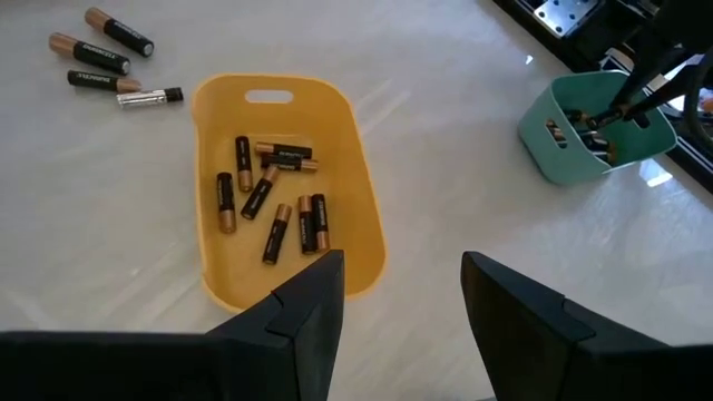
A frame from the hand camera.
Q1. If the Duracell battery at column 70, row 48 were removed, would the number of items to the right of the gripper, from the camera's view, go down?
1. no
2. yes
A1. 1.

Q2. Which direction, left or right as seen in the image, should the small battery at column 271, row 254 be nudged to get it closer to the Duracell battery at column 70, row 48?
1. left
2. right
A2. 1.

